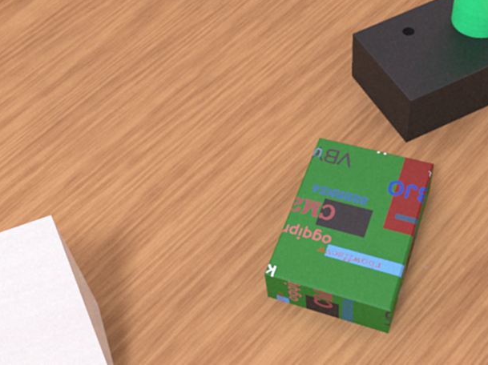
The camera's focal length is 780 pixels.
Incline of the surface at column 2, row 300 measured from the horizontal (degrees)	52
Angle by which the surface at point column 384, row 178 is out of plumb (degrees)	90
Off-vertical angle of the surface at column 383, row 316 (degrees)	0
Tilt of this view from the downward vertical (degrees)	36
